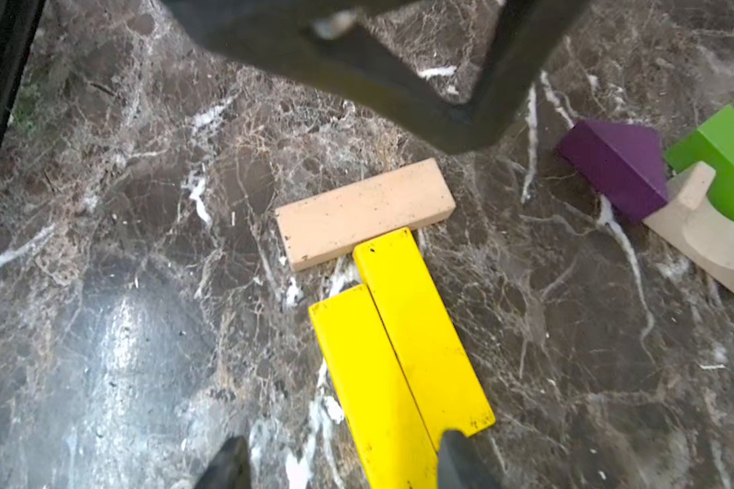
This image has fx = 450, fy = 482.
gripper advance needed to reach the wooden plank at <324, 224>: 131 mm
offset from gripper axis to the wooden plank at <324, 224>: Left: 10 mm and down: 22 mm
